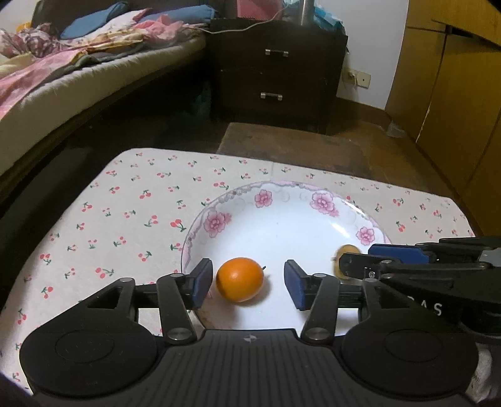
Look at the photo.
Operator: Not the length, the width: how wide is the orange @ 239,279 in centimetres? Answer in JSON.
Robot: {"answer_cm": 3.5}
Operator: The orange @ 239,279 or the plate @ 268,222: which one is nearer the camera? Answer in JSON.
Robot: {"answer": "orange"}
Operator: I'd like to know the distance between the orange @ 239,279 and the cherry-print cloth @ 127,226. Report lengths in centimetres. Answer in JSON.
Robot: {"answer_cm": 14.0}
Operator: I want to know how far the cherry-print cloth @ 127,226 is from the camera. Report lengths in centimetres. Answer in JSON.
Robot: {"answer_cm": 22.3}
